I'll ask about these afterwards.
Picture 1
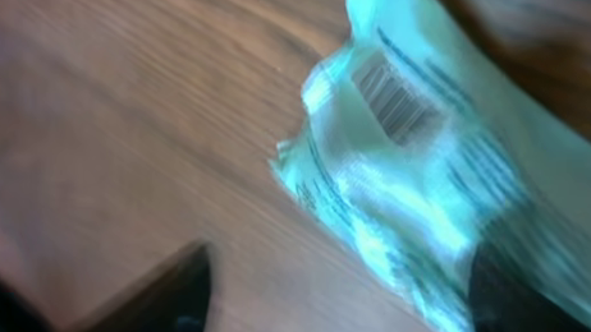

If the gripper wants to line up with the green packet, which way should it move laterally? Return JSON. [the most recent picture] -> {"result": "right"}
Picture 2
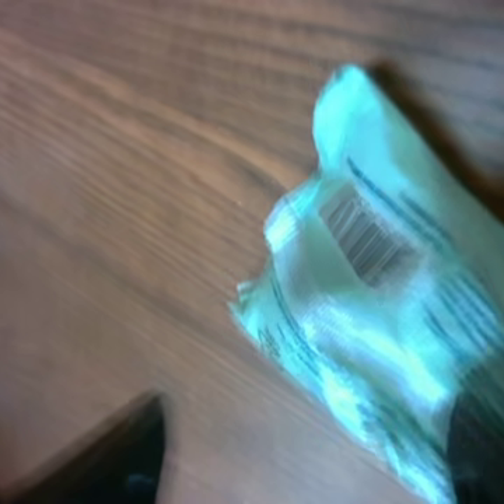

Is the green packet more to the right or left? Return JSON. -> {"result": "right"}
